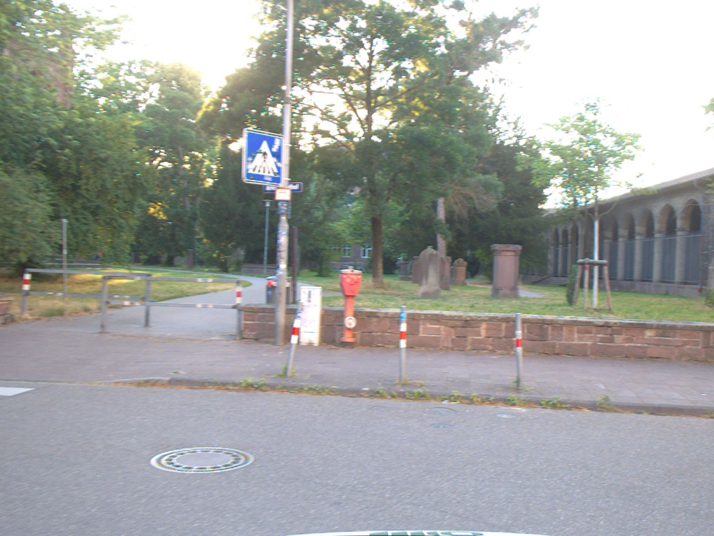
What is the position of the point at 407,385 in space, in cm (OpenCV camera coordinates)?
(65, 144, 926)

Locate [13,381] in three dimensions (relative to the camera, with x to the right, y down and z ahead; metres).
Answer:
(-4.48, 1.41, 9.63)

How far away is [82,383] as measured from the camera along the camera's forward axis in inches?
370

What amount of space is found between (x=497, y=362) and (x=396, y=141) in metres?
17.1

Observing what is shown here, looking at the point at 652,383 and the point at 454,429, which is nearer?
the point at 454,429

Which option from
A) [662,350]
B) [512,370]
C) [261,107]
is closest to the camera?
[512,370]

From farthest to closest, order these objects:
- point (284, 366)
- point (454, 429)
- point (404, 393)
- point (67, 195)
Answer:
point (67, 195), point (284, 366), point (404, 393), point (454, 429)

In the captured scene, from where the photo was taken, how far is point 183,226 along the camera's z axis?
75.5m

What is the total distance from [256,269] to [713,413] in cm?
4770

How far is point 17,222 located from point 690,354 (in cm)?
1270

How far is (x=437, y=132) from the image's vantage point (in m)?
27.2

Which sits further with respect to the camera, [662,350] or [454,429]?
[662,350]

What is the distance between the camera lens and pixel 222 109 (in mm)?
29859

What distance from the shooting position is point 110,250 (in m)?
25.2

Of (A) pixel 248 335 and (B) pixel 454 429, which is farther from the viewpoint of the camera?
(A) pixel 248 335

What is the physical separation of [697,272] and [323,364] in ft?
100

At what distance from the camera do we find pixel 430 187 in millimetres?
26873

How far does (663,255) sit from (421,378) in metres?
34.8

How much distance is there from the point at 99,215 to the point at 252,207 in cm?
2827

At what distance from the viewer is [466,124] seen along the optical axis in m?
33.7

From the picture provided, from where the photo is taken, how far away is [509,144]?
167 ft

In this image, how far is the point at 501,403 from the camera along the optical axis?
8.68 m

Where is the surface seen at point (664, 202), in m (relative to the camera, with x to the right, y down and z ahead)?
(17.13, -3.48, 39.46)
